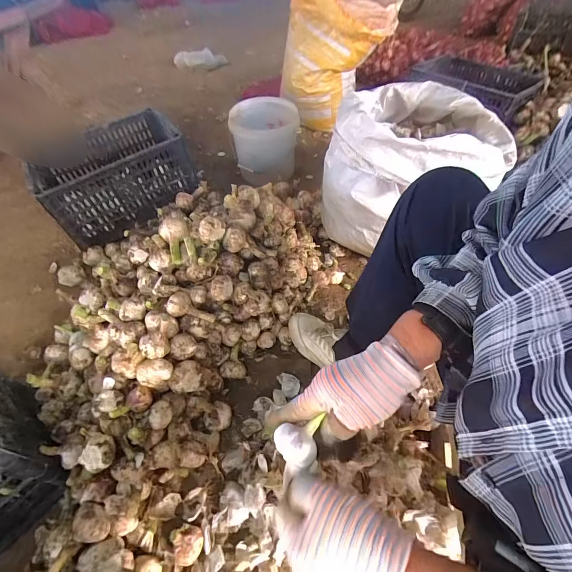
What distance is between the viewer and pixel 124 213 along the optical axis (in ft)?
3.574

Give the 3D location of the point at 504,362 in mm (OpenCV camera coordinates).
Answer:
(159, 56, 230)

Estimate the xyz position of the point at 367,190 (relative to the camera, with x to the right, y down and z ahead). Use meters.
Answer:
(0.200, -0.234, 0.776)

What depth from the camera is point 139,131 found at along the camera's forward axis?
1.310m

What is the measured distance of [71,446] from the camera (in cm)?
58.2

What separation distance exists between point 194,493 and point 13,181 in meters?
1.656

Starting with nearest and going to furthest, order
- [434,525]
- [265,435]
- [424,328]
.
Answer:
[424,328] → [434,525] → [265,435]

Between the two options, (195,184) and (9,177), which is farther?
(9,177)

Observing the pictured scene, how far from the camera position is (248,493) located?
543mm

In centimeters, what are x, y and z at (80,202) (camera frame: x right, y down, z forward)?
(-63.8, -26.0, 98.2)

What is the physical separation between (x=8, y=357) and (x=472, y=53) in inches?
83.90

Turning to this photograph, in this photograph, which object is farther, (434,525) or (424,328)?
(434,525)

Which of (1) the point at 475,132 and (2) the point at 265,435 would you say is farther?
(1) the point at 475,132

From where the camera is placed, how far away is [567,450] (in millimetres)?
188

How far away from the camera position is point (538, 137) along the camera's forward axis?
113.3 cm

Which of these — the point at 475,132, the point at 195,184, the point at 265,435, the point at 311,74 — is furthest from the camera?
the point at 311,74

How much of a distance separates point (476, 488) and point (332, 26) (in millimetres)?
1840

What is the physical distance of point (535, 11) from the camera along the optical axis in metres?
1.621

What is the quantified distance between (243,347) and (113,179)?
706 millimetres

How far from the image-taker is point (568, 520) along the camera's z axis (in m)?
0.185

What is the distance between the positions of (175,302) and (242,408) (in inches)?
10.95

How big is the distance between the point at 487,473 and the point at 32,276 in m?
1.270

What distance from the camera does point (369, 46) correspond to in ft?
4.448
